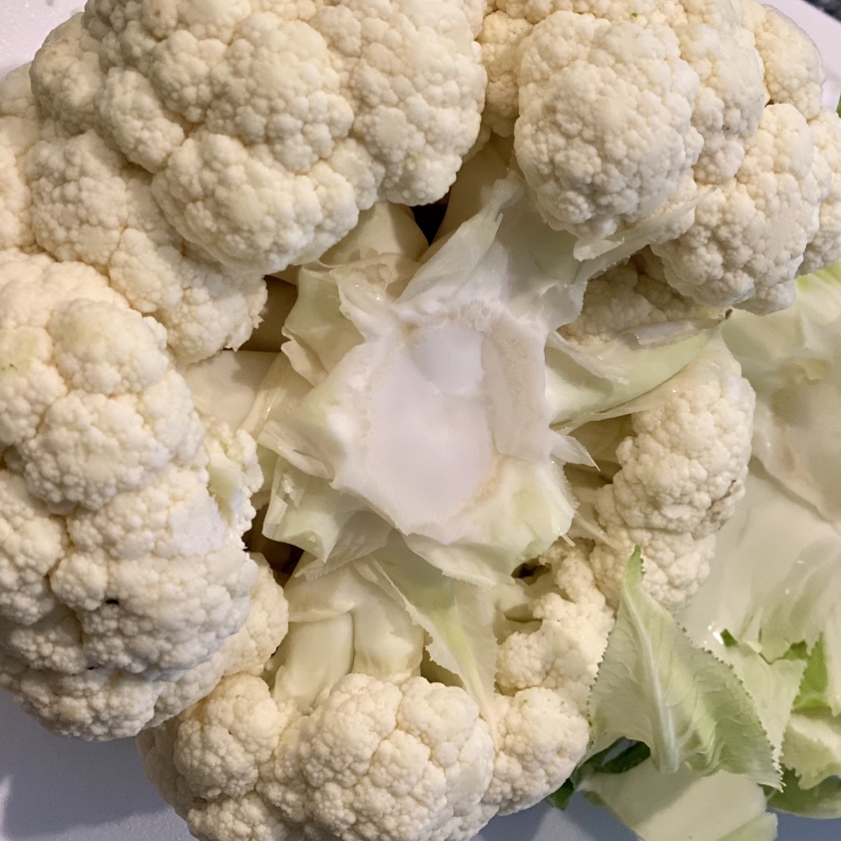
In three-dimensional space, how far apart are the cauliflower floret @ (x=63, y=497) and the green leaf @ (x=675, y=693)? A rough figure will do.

It comes to 13 centimeters.

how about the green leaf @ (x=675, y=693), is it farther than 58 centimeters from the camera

no

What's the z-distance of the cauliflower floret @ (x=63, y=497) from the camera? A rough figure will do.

Around 28 centimeters.

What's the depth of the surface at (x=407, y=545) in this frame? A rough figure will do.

That's 33 centimeters.

